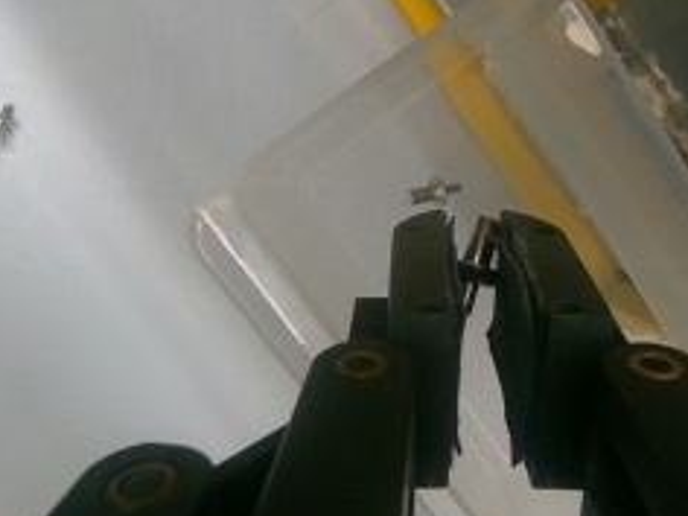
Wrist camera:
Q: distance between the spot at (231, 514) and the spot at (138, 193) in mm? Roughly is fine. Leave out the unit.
256
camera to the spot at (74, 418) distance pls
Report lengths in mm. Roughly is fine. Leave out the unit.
318
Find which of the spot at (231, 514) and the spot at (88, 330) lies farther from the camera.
spot at (88, 330)
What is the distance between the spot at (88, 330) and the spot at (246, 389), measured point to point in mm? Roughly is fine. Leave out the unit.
78
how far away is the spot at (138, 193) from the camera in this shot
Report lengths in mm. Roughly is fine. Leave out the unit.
305
